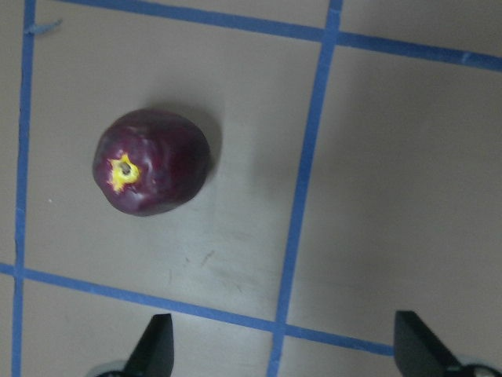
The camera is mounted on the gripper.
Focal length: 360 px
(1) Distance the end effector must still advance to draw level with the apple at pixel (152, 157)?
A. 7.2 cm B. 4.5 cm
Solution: A.
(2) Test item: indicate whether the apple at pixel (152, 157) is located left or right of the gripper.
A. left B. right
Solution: A.
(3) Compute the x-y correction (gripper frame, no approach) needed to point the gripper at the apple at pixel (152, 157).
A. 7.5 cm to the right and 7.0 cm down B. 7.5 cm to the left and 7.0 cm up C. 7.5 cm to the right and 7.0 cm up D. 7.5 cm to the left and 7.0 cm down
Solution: B.
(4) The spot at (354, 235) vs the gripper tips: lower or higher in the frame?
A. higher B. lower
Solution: A.
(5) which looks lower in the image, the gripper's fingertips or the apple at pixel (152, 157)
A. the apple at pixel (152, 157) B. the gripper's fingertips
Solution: B.
